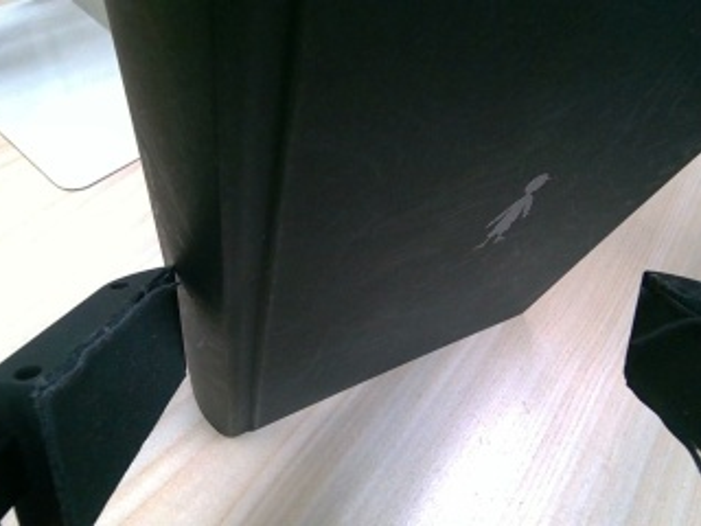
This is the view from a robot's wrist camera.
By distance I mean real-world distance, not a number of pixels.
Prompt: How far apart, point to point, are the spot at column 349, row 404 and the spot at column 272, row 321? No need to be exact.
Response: 11 cm

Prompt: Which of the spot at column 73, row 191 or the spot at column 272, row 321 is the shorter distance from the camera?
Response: the spot at column 272, row 321

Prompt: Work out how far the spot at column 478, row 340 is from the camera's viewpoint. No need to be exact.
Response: 22 cm

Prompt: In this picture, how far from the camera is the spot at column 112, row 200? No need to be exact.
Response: 22 cm

